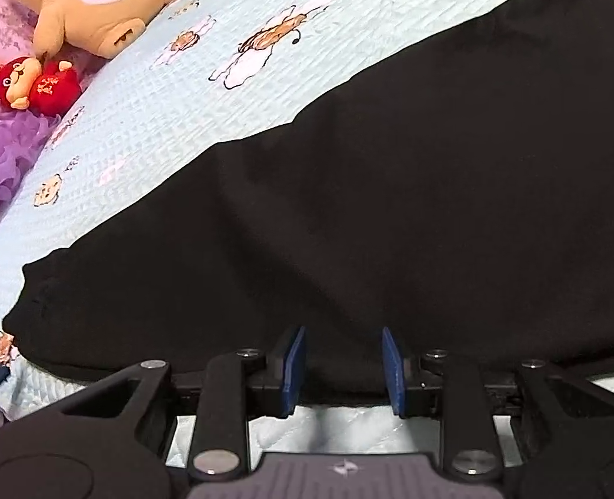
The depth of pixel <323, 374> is 187 millimetres.
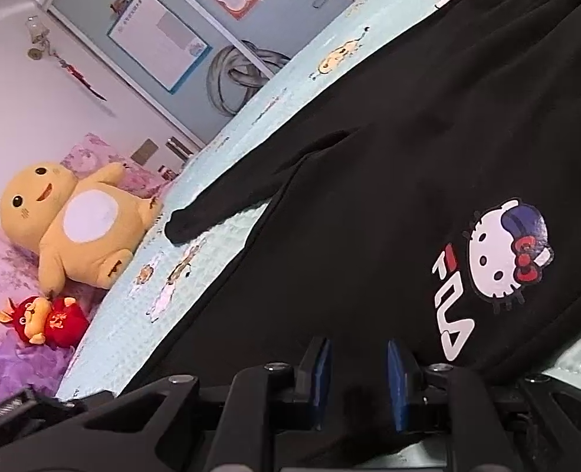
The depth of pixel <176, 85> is 2674 millimetres.
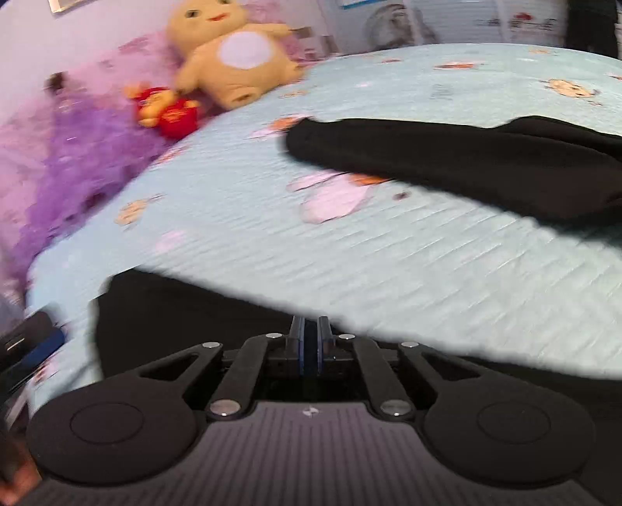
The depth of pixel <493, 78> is 431 millimetres.
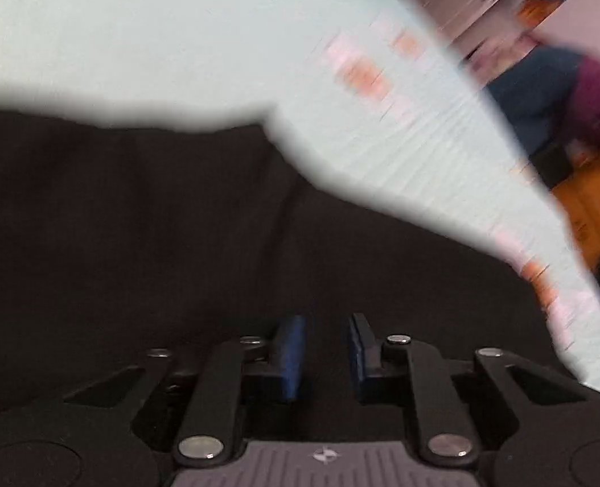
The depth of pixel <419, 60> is 738 millimetres.
